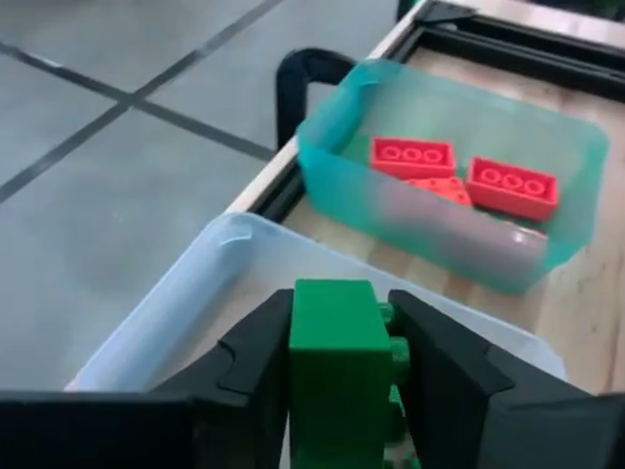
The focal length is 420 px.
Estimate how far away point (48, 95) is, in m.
1.855
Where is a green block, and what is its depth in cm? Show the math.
Position in the image: (339, 355)
Edges: (289, 373), (393, 373)
Apparent span = 393 - 289 = 104 px
Actual span ≈ 2.0 cm
Distance from the camera = focal length * actual span / apparent span = 420 * 2.0 / 104 = 8.1 cm
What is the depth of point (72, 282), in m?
1.261
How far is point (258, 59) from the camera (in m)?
2.037
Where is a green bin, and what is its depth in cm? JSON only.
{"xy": [339, 141], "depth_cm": 34.4}
